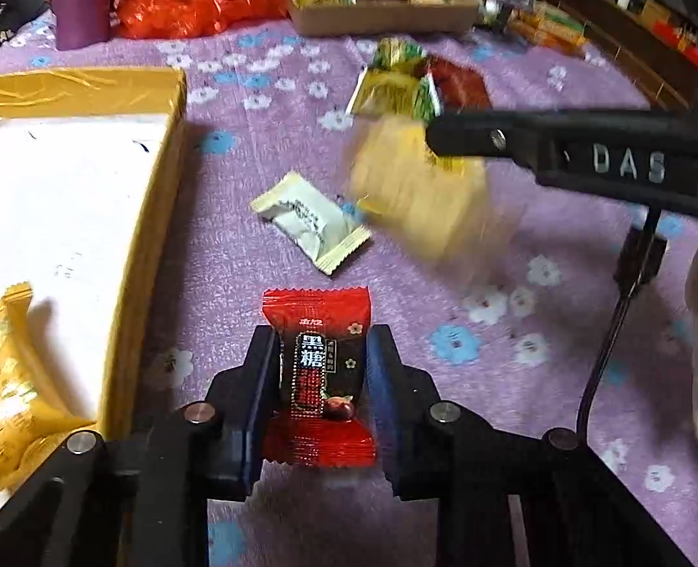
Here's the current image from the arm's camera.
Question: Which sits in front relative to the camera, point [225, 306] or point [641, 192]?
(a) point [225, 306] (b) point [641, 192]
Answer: (b)

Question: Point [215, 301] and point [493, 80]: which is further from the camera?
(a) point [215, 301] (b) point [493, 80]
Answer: (b)

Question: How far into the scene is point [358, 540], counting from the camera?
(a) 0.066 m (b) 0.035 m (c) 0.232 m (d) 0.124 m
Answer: (d)

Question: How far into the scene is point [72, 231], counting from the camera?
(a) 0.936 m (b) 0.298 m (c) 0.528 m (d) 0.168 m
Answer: (d)

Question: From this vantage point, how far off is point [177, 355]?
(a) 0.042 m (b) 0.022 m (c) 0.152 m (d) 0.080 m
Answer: (c)

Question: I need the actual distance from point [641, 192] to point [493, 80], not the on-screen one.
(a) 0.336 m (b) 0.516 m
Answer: (a)

